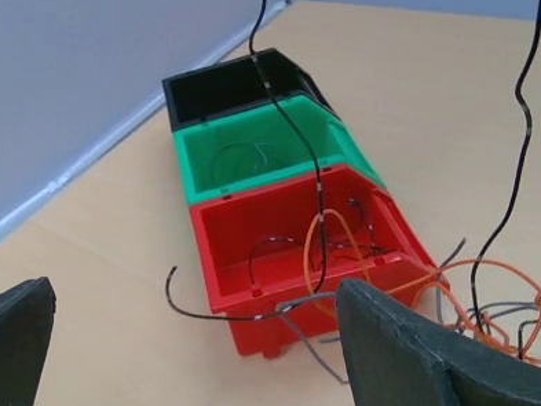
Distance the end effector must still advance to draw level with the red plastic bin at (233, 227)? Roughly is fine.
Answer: About 22cm, forward only.
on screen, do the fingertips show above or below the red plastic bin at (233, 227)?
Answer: The fingertips appear below the red plastic bin at (233, 227) in the photo.
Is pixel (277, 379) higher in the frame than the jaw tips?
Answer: No.
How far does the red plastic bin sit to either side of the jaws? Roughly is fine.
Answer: Maybe 2cm right.
